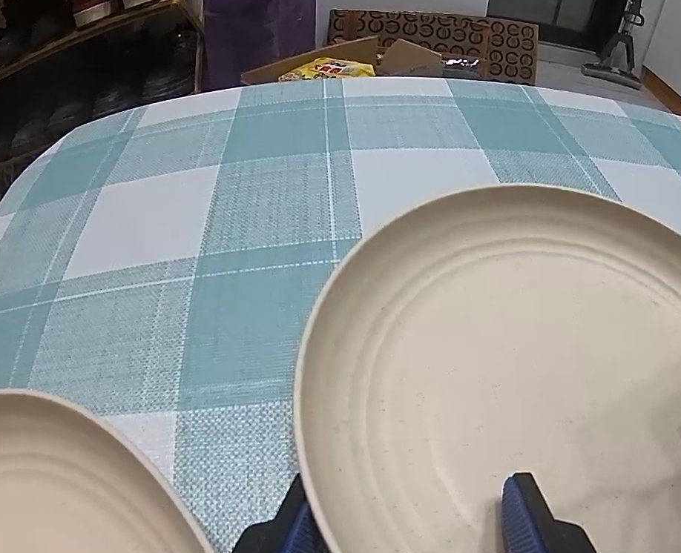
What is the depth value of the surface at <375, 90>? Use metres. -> approximately 0.311 metres
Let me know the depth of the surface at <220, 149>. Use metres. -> approximately 0.264 metres
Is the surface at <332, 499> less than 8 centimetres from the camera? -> no
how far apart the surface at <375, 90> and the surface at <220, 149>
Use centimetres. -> approximately 12.0 centimetres
